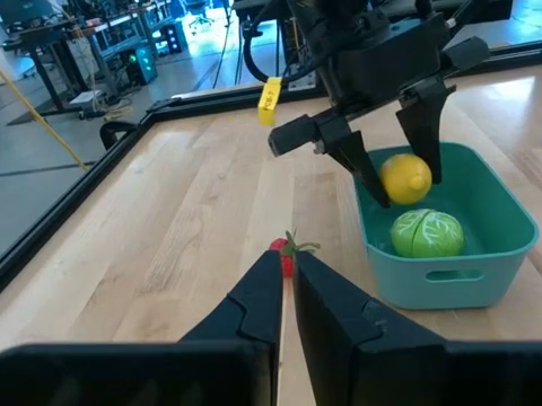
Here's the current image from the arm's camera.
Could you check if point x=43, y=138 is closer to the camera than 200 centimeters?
No.
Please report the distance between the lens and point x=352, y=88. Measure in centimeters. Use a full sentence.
The distance between the lens and point x=352, y=88 is 26.4 centimeters.
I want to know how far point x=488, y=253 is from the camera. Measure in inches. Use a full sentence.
The range from the camera to point x=488, y=253 is 11.2 inches.
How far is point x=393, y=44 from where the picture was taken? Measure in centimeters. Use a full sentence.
In this image, the depth of point x=393, y=44 is roughly 23.0 centimeters.
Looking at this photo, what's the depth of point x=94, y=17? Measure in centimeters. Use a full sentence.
The distance from the camera to point x=94, y=17 is 374.3 centimeters.
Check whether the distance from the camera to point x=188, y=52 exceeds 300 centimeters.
Yes.
